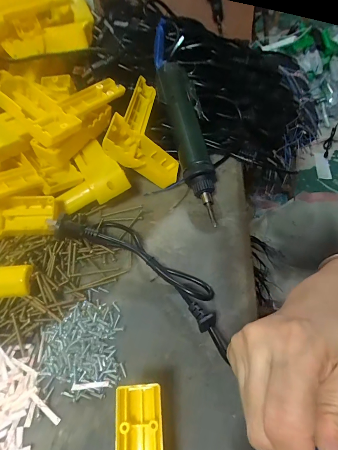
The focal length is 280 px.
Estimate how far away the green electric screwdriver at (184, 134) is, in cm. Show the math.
Edge pixels: (157, 27), (216, 225)
Physical size across the view ≈ 29.5 cm
Size in pixels = √((216 − 157)² + (225 − 27)²) = 207 px
Distance = focal length × physical size ÷ size in pixels = 280 × 29.5 ÷ 207 = 39.9 cm
